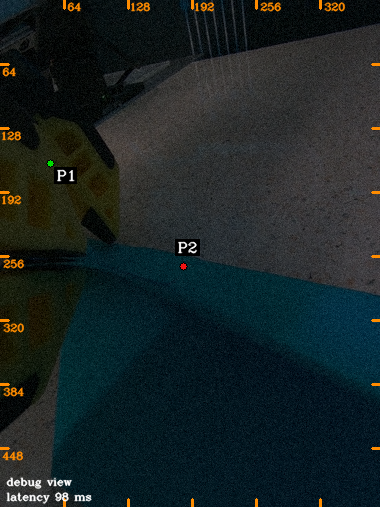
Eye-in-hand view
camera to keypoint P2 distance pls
14.3 centimeters
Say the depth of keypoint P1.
6.7 centimeters
